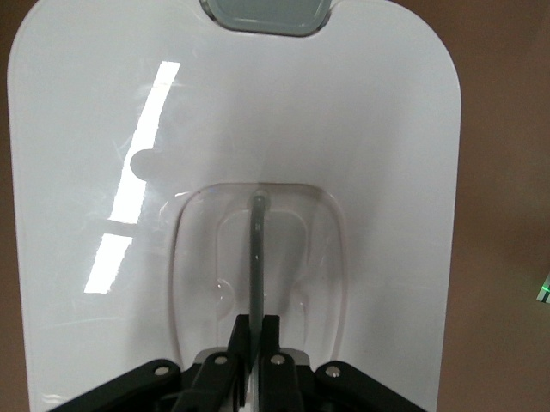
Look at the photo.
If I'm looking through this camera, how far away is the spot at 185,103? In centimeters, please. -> 19.0 centimeters.
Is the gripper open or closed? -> The gripper's black fingers look closed, or nearly so, around the thin grey upright piece.
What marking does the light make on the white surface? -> It makes a bright, slanted white streak of glare with a gap in it.
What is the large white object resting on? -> It is on a plain brown surface.
